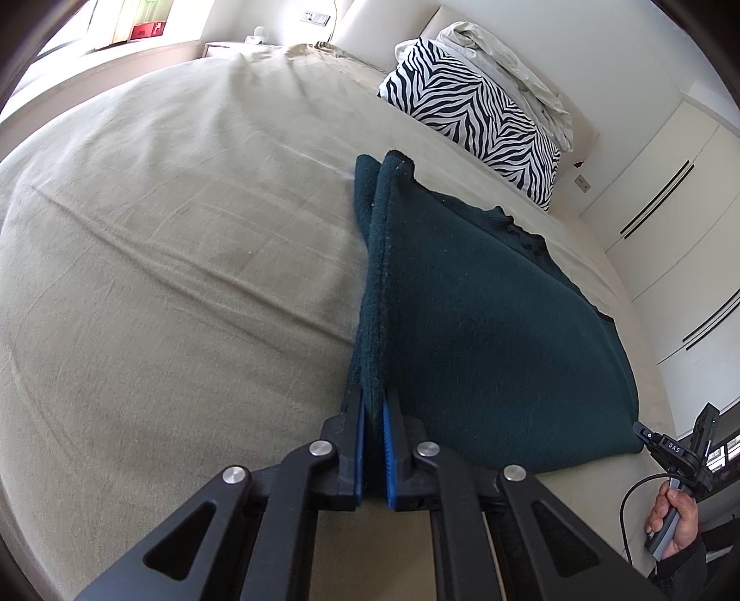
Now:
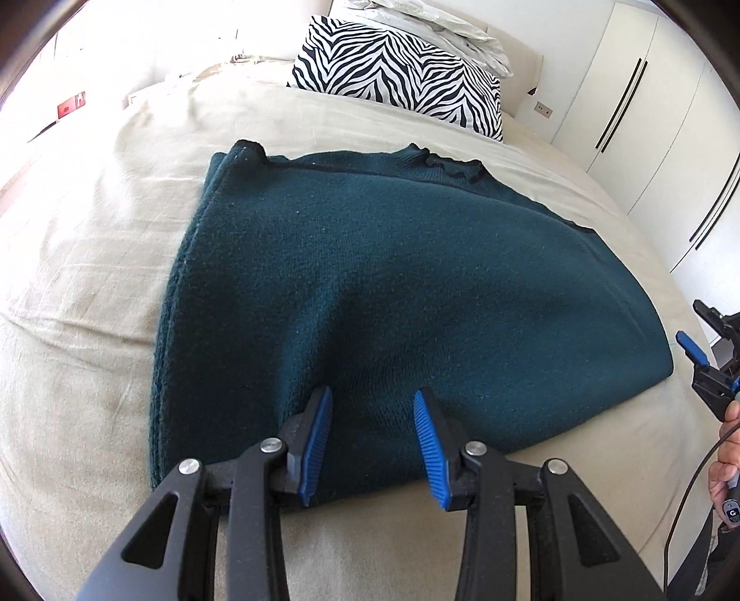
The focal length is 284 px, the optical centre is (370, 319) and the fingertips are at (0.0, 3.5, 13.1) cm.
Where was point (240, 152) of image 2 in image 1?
[400, 164]
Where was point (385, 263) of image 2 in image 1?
[507, 319]
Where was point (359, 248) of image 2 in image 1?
[494, 304]
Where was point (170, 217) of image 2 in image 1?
[326, 206]
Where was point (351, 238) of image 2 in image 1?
[485, 290]
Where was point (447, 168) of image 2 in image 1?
[521, 238]
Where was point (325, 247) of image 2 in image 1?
[470, 293]
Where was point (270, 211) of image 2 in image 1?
[428, 244]
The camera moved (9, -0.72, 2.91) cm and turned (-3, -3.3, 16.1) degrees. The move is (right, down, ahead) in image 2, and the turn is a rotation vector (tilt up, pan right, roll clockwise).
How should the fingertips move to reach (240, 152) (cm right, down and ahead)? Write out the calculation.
Match in image 1: (400, 164)
Lens distortion: too large to triangulate
Estimated depth ≈ 16.5 cm
Right of the camera ≈ -9.4 cm
Down from the camera ≈ -12.2 cm
From the fingertips = (right, down, depth) - fingertips = (-9.4, -12.2, 16.5) - (0.0, 3.5, 13.1) = (-9.4, -15.7, 3.4) cm
Between the fingers? no
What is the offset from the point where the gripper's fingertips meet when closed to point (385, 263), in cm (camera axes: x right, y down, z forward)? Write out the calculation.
Match in image 1: (507, 319)
Lens distortion: too large to triangulate
Estimated depth ≈ 14.6 cm
Right of the camera = (x - centre x) × depth / focal length = (385 - 370) × 14.6 / 284 = 0.8 cm
Down from the camera = (y - centre y) × depth / focal length = (263 - 319) × 14.6 / 284 = -2.9 cm
From the fingertips = (right, down, depth) - fingertips = (0.8, -2.9, 14.6) - (0.0, 3.5, 13.1) = (0.8, -6.4, 1.5) cm
Between the fingers? no
